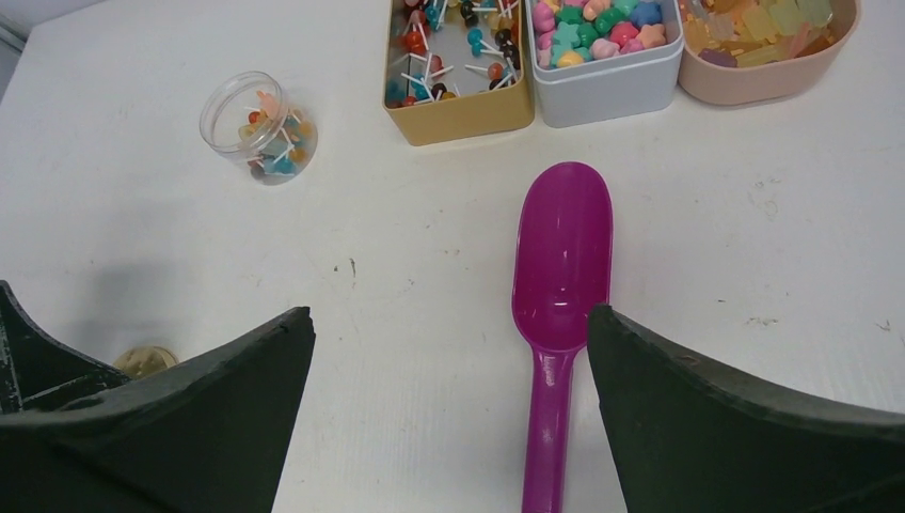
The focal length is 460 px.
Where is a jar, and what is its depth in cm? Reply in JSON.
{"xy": [258, 130], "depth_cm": 38.4}
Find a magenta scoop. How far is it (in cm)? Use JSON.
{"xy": [564, 246], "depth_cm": 29.2}
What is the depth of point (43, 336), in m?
0.306
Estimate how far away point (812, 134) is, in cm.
30.6
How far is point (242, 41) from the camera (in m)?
0.540
